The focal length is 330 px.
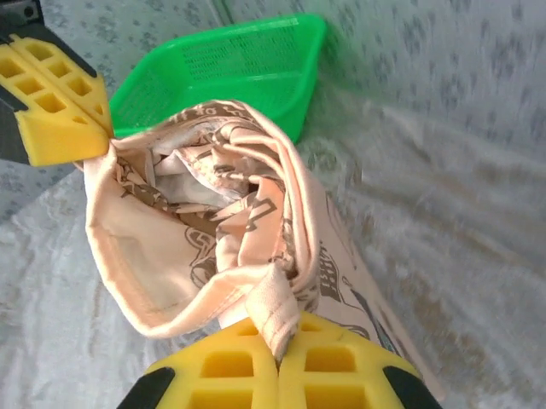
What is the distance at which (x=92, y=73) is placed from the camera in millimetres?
185

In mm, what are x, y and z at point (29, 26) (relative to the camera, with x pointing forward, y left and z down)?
(178, 132, -96)

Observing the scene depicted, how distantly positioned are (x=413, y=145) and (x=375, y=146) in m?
0.049

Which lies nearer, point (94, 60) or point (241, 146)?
point (241, 146)

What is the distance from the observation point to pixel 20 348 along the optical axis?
0.463 m

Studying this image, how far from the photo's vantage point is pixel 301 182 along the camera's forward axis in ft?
0.364

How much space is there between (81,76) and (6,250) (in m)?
0.595

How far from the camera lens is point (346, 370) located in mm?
71

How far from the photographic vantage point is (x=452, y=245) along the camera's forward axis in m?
0.354

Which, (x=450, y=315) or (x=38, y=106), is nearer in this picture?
(x=38, y=106)

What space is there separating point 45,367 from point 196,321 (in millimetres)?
462

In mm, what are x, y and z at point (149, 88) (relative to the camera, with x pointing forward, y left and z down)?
(650, 244, -229)

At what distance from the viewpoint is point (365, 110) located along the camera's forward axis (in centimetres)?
51.4

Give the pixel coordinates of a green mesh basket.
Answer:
(248, 60)

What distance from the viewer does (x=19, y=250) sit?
593 mm

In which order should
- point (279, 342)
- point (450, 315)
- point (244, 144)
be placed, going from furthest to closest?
1. point (450, 315)
2. point (244, 144)
3. point (279, 342)

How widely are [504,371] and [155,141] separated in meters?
0.328

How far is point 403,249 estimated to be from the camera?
369mm
